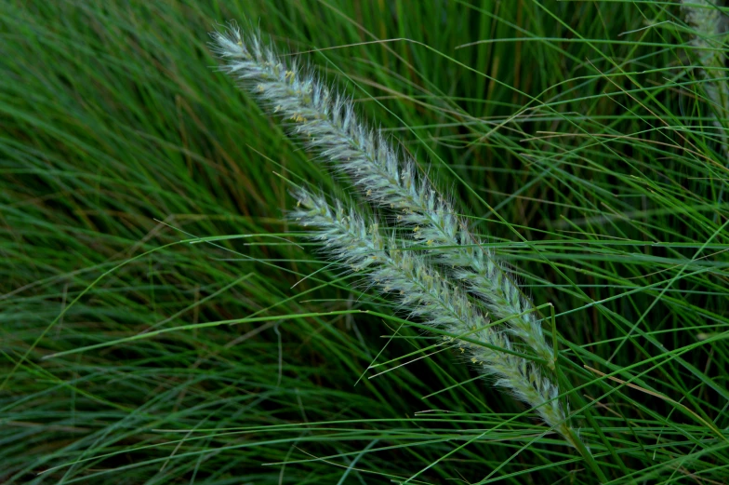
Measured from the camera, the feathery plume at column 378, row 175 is 16in away.
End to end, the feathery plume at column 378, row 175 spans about 7in.
